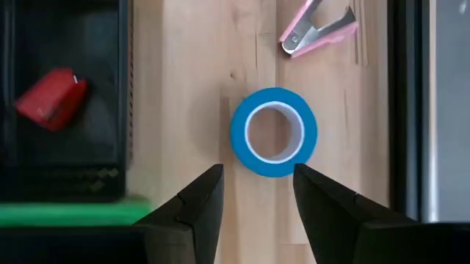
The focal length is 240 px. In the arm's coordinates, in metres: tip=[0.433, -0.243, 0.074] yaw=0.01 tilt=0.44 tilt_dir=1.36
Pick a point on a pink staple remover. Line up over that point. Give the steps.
Pink staple remover: pixel (318, 31)
Spot straight below the gripper: (246, 165)
Offset right in the image ≈ 0.053 m
Offset up in the image ≈ 0.098 m
Image right, in the arm's axes = (cos(yaw), sin(yaw)) = (cos(0.01), sin(0.01)) = (1.000, 0.010)
Image up, in the arm's axes = (-sin(yaw), cos(yaw)) = (-0.010, 1.000)
Move = offset right × image right + offset up × image up = 0.053 × (1.000, 0.010) + 0.098 × (-0.010, 1.000) = (0.052, 0.099) m
Target = tip + move = (0.433, -0.243) + (0.052, 0.099) = (0.485, -0.144) m
Distance to move = √(0.052² + 0.099²) = 0.112 m
Lined up to begin with (within 0.02 m)? 0.112 ≥ 0.02, so no
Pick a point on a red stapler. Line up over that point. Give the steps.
Red stapler: pixel (53, 97)
Spot straight below the gripper: (246, 165)
Offset right in the image ≈ -0.125 m
Offset up in the image ≈ 0.042 m
Image right, in the arm's axes = (cos(yaw), sin(yaw)) = (cos(0.01), sin(0.01)) = (1.000, 0.010)
Image up, in the arm's axes = (-sin(yaw), cos(yaw)) = (-0.010, 1.000)
Move = offset right × image right + offset up × image up = -0.125 × (1.000, 0.010) + 0.042 × (-0.010, 1.000) = (-0.125, 0.041) m
Target = tip + move = (0.433, -0.243) + (-0.125, 0.041) = (0.308, -0.202) m
Distance to move = √((-0.125)² + 0.041²) = 0.132 m
Lined up to begin with (within 0.02 m)? 0.132 ≥ 0.02, so no
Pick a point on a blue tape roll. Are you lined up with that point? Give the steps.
Blue tape roll: pixel (273, 132)
Spot straight below the gripper: (246, 165)
Offset right in the image ≈ 0.024 m
Offset up in the image ≈ 0.024 m
Image right, in the arm's axes = (cos(yaw), sin(yaw)) = (cos(0.01), sin(0.01)) = (1.000, 0.010)
Image up, in the arm's axes = (-sin(yaw), cos(yaw)) = (-0.010, 1.000)
Move = offset right × image right + offset up × image up = 0.024 × (1.000, 0.010) + 0.024 × (-0.010, 1.000) = (0.024, 0.024) m
Target = tip + move = (0.433, -0.243) + (0.024, 0.024) = (0.457, -0.219) m
Distance to move = √(0.024² + 0.024²) = 0.034 m
Lined up (within 0.02 m)? 0.034 ≥ 0.02, so no
